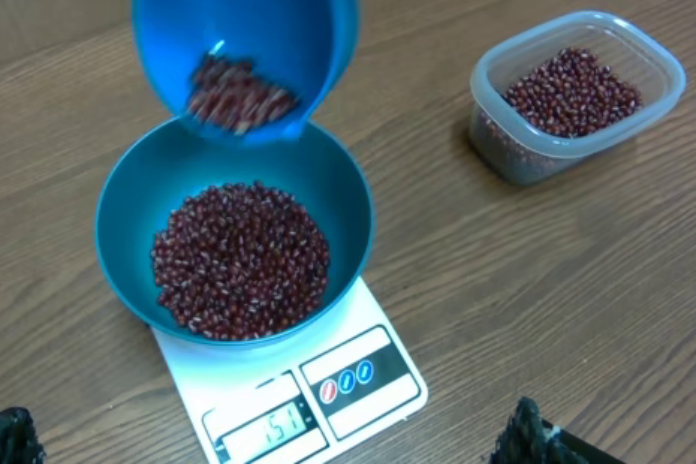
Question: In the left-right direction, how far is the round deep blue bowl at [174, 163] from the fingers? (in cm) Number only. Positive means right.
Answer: -7.3

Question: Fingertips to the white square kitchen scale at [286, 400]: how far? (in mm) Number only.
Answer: 238

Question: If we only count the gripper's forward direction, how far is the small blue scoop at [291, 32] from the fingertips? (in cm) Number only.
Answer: 14.6

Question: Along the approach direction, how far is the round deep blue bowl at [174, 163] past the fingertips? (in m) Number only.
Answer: 0.271

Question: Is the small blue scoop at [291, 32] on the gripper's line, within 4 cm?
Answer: No

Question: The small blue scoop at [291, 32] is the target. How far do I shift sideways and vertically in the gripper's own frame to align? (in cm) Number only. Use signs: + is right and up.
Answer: [0.6, 7.1]

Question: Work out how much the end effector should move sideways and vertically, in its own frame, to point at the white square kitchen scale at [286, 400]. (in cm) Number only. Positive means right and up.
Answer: [0.7, -15.3]

